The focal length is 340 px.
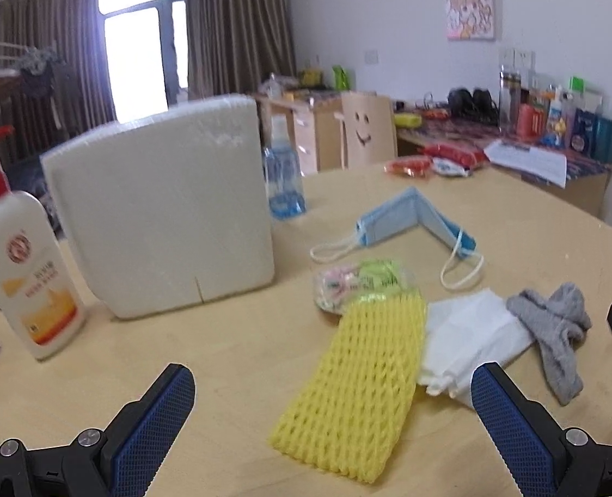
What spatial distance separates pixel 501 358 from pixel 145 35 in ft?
13.142

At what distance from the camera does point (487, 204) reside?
0.435 metres

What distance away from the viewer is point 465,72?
1243 mm

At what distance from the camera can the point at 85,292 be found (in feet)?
1.059

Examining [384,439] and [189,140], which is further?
[189,140]

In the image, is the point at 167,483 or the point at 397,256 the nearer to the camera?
the point at 167,483

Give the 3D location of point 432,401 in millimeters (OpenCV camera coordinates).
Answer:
(78, 95, 183)

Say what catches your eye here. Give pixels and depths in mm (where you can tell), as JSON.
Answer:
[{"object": "blue face mask", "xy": [411, 219], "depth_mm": 371}, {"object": "white folded tissue", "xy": [471, 347], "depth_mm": 187}, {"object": "round wooden table", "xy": [232, 368], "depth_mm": 223}, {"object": "clear water bottle", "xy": [283, 178]}, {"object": "grey sock", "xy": [556, 333], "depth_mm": 173}, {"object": "yellow foam net sleeve", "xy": [357, 385]}]

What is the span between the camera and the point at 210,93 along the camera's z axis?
124.79 inches

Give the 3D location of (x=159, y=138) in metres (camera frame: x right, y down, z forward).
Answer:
(-0.105, -0.079, 0.214)

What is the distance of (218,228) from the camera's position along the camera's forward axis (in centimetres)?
26.2

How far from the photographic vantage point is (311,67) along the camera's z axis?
2911mm

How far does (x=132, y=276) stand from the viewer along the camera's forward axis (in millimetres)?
255

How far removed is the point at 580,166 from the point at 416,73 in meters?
1.191

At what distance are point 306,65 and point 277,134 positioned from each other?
3126 millimetres

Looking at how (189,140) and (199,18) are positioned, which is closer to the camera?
(189,140)

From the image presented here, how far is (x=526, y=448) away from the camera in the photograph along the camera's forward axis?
6.0 cm

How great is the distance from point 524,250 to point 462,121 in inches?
36.75
